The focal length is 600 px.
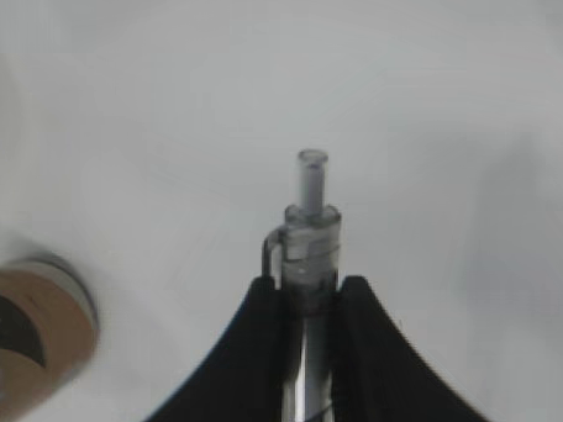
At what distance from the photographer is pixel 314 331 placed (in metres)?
0.116

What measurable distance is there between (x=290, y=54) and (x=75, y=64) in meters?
0.093

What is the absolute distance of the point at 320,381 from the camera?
12.1 centimetres

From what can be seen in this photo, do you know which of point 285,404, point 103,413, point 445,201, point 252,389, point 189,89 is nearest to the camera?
point 252,389

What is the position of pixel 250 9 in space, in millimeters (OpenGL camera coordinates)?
(-11, 73, -217)

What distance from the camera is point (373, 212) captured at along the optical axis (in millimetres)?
220

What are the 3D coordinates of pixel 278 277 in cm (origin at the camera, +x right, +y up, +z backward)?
(-0.1, -1.2, -11.5)

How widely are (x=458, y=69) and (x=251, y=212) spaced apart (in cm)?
9.5

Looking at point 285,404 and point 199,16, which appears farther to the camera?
point 199,16

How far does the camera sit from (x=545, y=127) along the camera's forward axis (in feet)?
0.631

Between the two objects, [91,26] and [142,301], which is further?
[142,301]

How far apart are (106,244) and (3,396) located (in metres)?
0.069

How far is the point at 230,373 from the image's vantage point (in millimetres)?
85

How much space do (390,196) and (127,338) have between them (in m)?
0.135

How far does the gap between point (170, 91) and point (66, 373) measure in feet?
0.400

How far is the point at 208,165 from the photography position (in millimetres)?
239

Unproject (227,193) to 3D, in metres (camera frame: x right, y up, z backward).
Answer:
(-0.021, 0.007, -0.239)

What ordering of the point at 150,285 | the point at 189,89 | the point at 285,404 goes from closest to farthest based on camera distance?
the point at 285,404
the point at 189,89
the point at 150,285

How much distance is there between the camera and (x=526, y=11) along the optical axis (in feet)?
0.609

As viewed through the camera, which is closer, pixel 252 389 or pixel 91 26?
pixel 252 389

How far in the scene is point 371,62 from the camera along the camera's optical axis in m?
0.207

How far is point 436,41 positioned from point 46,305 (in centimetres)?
18.4

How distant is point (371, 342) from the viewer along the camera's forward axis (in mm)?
92
